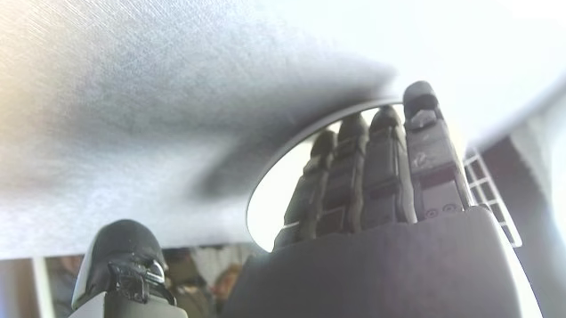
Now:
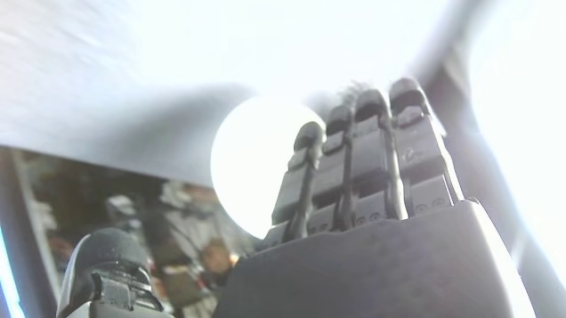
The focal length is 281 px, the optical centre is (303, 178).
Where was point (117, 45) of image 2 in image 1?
[91, 178]
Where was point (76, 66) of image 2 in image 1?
[34, 200]
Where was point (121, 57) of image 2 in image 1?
[100, 186]
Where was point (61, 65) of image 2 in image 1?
[12, 202]
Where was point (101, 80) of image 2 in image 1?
[77, 205]
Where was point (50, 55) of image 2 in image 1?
out of view
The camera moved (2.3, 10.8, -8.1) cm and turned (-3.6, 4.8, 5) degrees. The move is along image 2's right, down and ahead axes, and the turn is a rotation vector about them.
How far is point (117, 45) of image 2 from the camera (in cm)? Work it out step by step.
Same point in image 1: (91, 178)
Lens distortion: too large to triangulate
Estimated depth ≈ 21.5 cm
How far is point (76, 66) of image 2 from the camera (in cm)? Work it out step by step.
Same point in image 1: (34, 200)
Lens distortion: too large to triangulate
Estimated depth ≈ 21.6 cm
